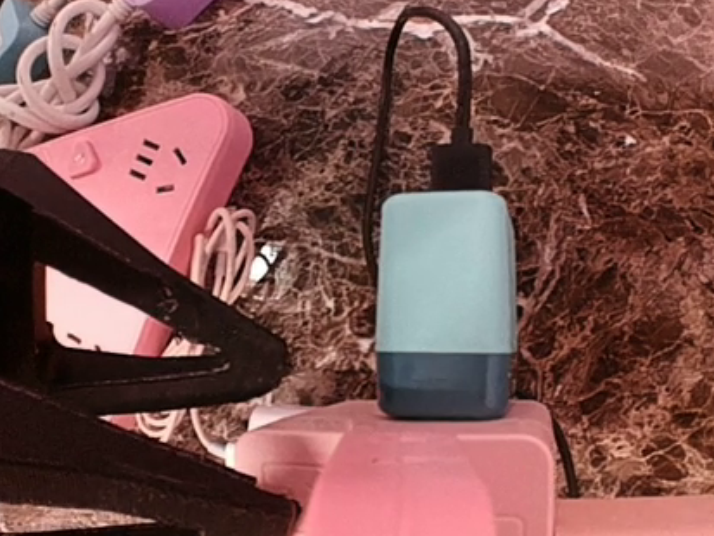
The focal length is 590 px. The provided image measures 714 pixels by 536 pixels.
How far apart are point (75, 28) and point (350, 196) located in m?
0.202

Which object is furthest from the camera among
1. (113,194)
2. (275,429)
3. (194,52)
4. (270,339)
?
(194,52)

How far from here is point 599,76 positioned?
0.673 ft

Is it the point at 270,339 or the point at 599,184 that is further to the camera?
the point at 599,184

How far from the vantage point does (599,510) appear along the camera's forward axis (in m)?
0.107

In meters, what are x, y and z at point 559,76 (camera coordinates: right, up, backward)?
(0.076, 0.074, -0.210)

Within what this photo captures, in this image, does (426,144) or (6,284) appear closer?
(6,284)

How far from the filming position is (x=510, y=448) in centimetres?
9.2

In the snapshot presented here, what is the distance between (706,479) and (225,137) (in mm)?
218

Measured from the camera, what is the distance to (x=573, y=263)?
0.201m

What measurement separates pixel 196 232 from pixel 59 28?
12.9 cm

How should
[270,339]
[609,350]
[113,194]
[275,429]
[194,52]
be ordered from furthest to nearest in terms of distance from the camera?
[194,52] > [113,194] > [609,350] > [270,339] > [275,429]

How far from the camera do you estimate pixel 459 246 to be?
0.112 meters

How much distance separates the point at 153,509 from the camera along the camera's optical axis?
0.268 ft

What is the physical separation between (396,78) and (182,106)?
0.278ft

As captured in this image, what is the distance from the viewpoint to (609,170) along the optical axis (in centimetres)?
20.1

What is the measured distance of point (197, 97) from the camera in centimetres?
21.9

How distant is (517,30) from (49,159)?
0.198 meters

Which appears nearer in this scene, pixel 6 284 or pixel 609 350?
pixel 6 284

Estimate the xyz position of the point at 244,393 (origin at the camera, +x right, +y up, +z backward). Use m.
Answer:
(-0.026, -0.029, -0.134)

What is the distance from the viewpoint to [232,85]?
9.95 inches

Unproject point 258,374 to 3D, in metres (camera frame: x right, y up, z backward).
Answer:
(-0.023, -0.024, -0.132)

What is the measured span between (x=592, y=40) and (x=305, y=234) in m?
0.137
